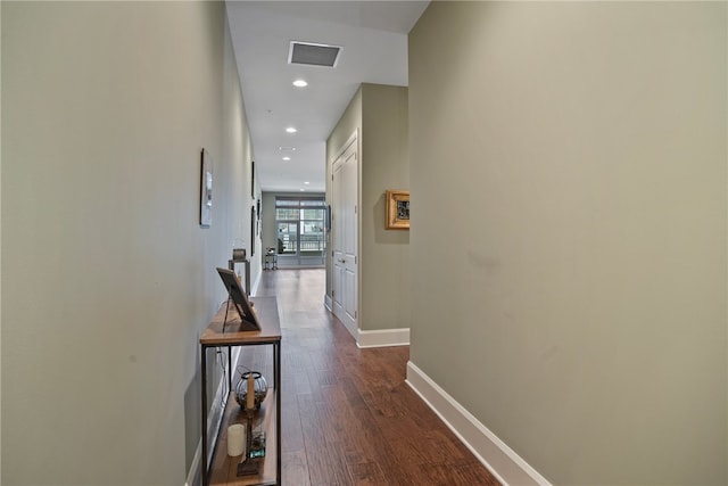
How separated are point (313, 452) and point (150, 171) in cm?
179

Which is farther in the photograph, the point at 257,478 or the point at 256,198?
the point at 256,198

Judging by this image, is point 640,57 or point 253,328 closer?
point 640,57

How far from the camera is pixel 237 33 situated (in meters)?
3.18

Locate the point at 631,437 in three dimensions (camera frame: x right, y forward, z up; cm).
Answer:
(90, 125, -65)

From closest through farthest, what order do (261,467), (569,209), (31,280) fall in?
(31,280)
(569,209)
(261,467)

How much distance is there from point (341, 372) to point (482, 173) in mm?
2251

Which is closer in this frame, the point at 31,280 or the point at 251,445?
the point at 31,280

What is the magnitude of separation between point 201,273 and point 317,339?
2.75 metres

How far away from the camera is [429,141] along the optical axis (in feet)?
9.12

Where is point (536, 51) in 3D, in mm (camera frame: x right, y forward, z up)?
(780, 1691, 865)

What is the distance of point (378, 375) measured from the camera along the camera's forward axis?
3.38m

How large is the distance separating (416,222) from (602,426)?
190cm

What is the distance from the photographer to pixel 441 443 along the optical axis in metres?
2.23

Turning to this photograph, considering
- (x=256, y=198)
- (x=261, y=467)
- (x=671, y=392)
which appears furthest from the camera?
(x=256, y=198)

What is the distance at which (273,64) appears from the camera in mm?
3770

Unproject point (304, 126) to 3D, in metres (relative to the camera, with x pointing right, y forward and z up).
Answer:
(-0.95, 5.93, 1.84)

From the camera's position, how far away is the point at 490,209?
2033 millimetres

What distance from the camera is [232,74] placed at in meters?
3.39

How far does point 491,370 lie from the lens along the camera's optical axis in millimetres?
2010

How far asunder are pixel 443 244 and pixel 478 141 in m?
0.74

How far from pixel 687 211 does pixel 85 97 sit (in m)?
1.54

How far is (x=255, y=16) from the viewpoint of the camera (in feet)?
9.64
